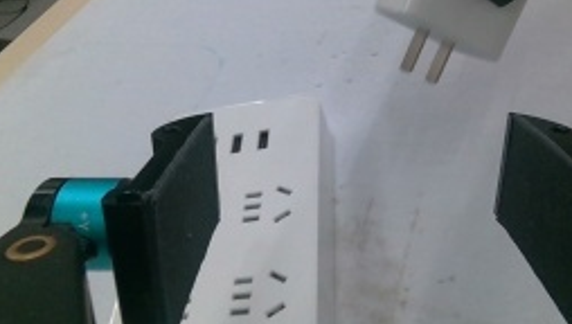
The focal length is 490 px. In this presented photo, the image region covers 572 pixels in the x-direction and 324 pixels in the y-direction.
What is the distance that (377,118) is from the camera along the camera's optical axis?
0.905 feet

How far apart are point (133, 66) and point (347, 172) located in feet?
0.688

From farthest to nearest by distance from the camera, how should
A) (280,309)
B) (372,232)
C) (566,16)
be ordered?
(566,16), (372,232), (280,309)

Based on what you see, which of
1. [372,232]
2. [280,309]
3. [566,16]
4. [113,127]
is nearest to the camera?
[280,309]

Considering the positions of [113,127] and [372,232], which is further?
[113,127]

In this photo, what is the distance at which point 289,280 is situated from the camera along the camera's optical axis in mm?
192

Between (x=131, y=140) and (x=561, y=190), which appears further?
(x=131, y=140)

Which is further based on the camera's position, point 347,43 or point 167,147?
point 347,43

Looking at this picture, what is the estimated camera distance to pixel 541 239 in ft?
0.298

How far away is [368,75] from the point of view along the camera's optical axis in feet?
0.989

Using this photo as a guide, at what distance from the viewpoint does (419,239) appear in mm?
220

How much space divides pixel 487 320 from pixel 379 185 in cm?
8.2

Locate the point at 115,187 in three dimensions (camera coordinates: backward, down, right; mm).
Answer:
(-82, 4, -28)

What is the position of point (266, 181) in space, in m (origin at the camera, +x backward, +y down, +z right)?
(-0.228, 0.009, -0.008)

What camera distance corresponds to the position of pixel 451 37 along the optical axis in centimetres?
16.1

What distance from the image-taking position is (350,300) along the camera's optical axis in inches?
8.31

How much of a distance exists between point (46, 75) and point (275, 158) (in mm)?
267

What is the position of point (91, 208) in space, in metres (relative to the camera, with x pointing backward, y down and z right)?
(-0.081, 0.007, -0.031)

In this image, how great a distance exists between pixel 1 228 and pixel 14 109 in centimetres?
12.2

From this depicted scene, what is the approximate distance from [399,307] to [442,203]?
5.5cm

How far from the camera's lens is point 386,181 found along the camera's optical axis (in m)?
0.246

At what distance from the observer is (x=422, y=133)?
259 millimetres

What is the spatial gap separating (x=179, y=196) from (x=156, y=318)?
0.067 ft
